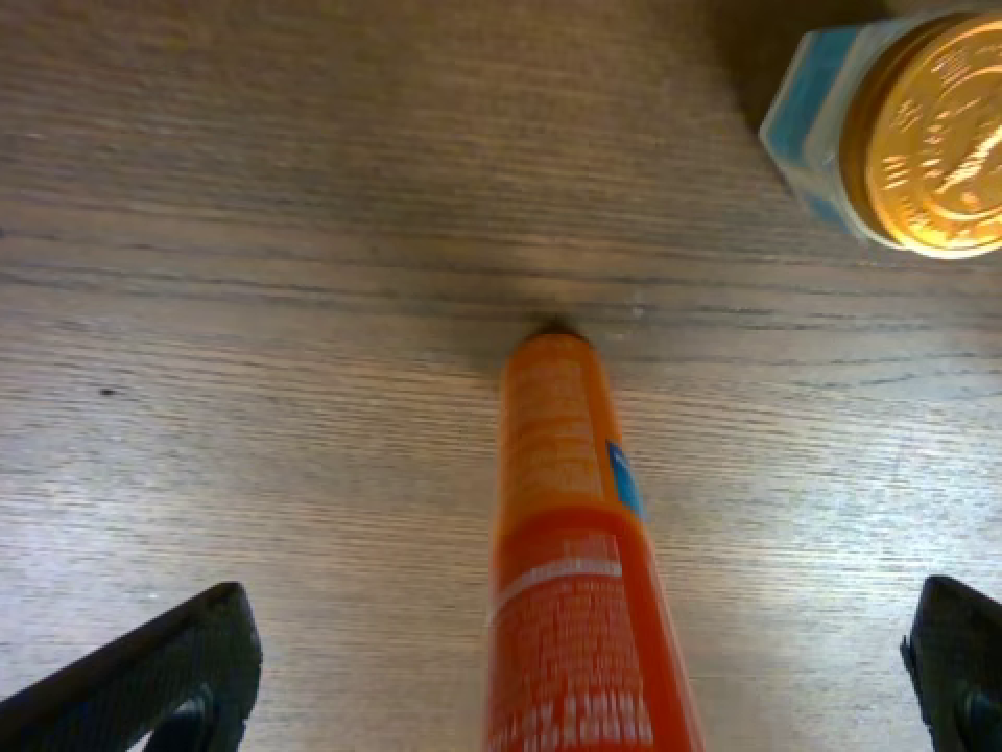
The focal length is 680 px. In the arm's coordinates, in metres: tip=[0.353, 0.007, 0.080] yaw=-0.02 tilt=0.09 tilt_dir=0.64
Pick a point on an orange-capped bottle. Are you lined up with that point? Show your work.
Orange-capped bottle: at (585, 688)
Going straight down, the gripper lands at: (583, 617)
Offset right in the image ≈ -0.001 m
Offset up in the image ≈ 0.005 m, after correcting for the viewing angle (in raw pixels, the point is below the landing spot)
Image right, in the arm's axes = (cos(yaw), sin(yaw)) = (cos(-0.02), sin(-0.02)) = (1.000, -0.020)
Image up, in the arm's axes = (-sin(yaw), cos(yaw)) = (0.020, 1.000)
Move = offset right × image right + offset up × image up = -0.001 × (1.000, -0.020) + 0.005 × (0.020, 1.000) = (-0.001, 0.005) m
Goal = tip + move = (0.353, 0.007) + (-0.001, 0.005) = (0.352, 0.012) m
Length of the move = √((-0.001)² + 0.005²) = 0.005 m
Lined up (within 0.02 m)? 0.005 < 0.02, so yes
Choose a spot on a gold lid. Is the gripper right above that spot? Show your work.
Gold lid: at (971, 122)
Going straight down, the gripper lands at: (583, 617)
Offset right in the image ≈ 0.066 m
Offset up in the image ≈ 0.064 m
Image right, in the arm's axes = (cos(yaw), sin(yaw)) = (cos(-0.02), sin(-0.02)) = (1.000, -0.020)
Image up, in the arm's axes = (-sin(yaw), cos(yaw)) = (0.020, 1.000)
Move = offset right × image right + offset up × image up = 0.066 × (1.000, -0.020) + 0.064 × (0.020, 1.000) = (0.067, 0.063) m
Goal = tip + move = (0.353, 0.007) + (0.067, 0.063) = (0.420, 0.070) m
Length of the move = √(0.067² + 0.063²) = 0.092 m
Lined up (within 0.02 m)? 0.092 ≥ 0.02, so no
